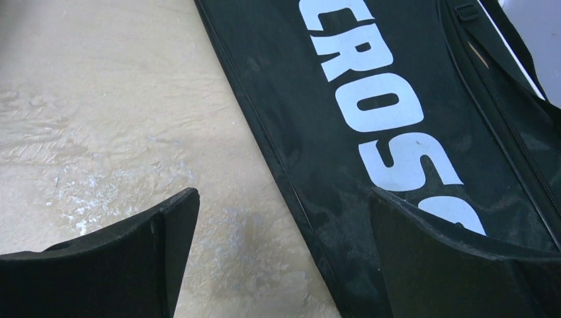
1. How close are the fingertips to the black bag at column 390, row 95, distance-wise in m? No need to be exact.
0.10
